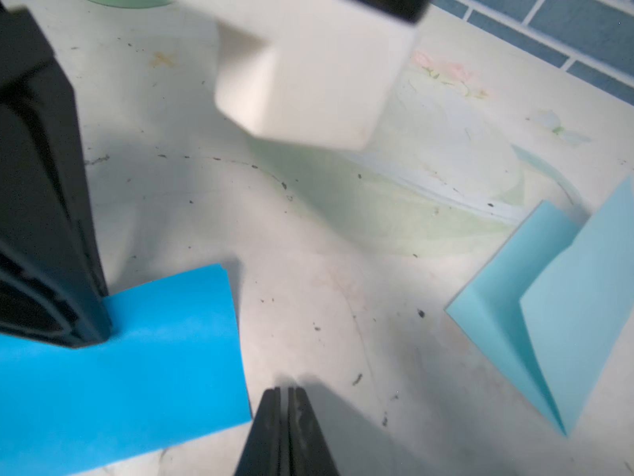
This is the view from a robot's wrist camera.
Is the target, the blue paper near (x=6, y=405), left or right of where the fingers are?

left

Work out how far the blue paper near (x=6, y=405) is from the camera's viewpoint. Report lengths in millimetres.

91

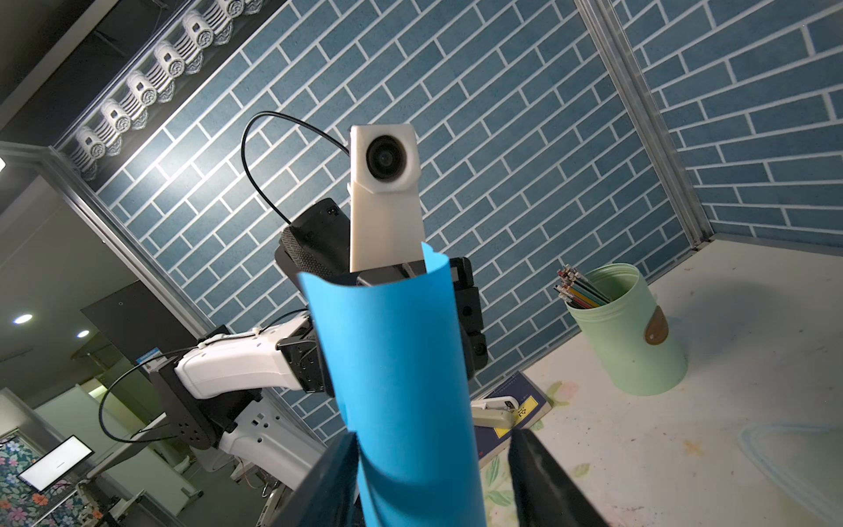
Is the target, the green pencil cup near (x=625, y=328), left or right of where the fingers are?

right

Work out how far the green pencil cup near (x=625, y=328) is from the camera's viewpoint. Report lengths in millimetres.

401

